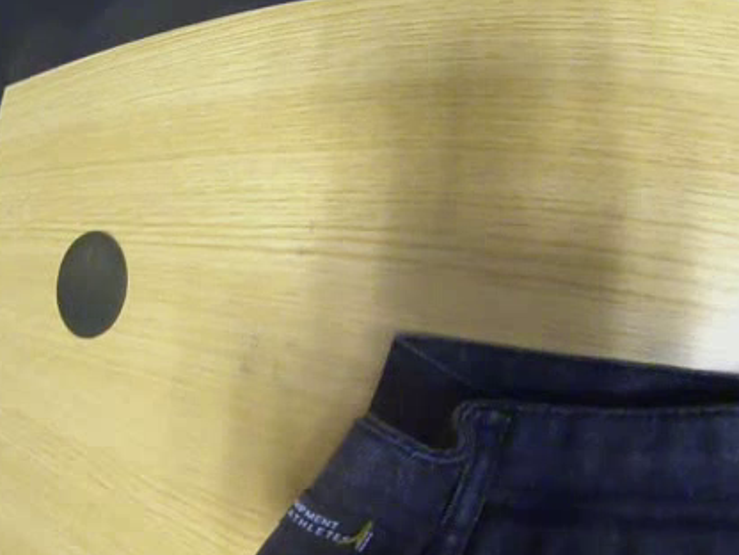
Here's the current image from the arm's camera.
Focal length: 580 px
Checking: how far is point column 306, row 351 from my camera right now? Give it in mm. 197
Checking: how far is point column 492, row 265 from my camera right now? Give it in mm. 178
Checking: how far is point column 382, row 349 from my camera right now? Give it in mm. 186
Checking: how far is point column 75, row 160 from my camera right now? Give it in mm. 263
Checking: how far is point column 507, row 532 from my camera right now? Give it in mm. 138
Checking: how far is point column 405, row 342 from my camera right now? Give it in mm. 183
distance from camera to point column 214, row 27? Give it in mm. 240
